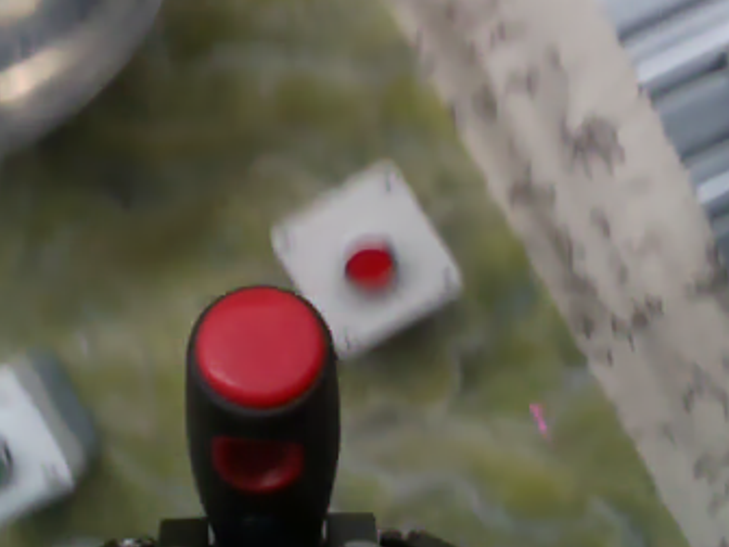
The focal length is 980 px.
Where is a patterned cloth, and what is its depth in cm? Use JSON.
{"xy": [506, 27], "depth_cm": 53.4}
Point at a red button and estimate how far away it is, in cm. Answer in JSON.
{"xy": [372, 268], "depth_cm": 47.9}
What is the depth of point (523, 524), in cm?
58.9
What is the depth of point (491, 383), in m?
0.581
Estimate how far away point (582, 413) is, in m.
0.581
